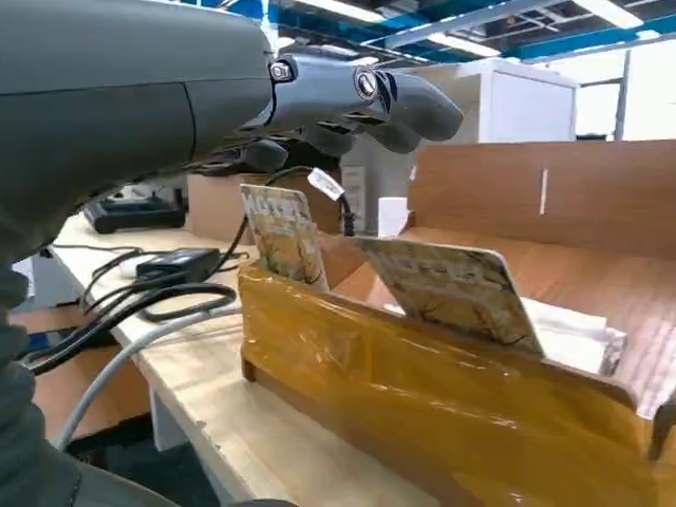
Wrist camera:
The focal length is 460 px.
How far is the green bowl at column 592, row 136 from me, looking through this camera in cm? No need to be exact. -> No green bowl visible
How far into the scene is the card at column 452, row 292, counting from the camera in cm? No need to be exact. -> 15
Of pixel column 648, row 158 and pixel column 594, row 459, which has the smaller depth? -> pixel column 594, row 459
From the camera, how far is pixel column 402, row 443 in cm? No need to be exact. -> 19
